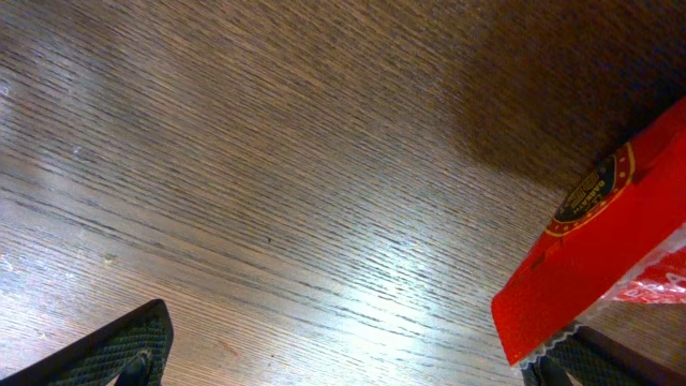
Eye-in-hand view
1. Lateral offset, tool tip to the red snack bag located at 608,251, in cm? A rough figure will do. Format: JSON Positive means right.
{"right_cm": 5}
